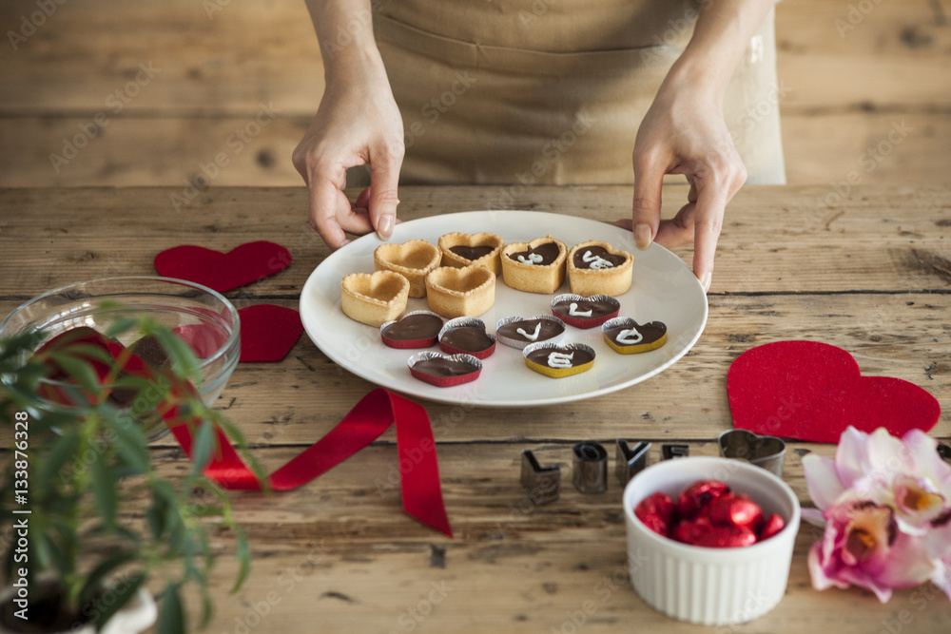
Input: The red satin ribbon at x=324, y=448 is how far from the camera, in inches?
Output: 28.8 in
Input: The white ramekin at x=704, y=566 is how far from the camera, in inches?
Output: 23.9 in
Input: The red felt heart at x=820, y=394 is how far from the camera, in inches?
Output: 30.5 in
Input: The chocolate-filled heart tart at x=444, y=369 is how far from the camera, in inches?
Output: 30.6 in
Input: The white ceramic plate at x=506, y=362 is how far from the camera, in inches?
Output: 31.5 in
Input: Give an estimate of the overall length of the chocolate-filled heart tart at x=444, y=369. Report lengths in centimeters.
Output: 4.6 cm
